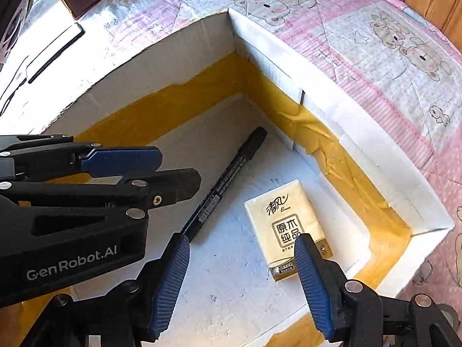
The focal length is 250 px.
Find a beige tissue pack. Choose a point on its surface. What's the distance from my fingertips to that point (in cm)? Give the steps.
Where the fingertips would meet: at (243, 242), depth ≈ 12.9 cm
Beige tissue pack: at (280, 214), depth ≈ 20.3 cm
Ahead = object depth − fingertip depth = 20.3 − 12.9 = 7.4 cm
Right of the fingertips ≈ 3.2 cm
Down from the fingertips ≈ -0.3 cm
Straight-line distance = √(ahead² + right² + down²) = √(7.4² + 3.2² + (-0.3)²) = 8.1 cm
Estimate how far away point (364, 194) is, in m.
0.169
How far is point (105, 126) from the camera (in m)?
0.190
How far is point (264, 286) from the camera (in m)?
0.208
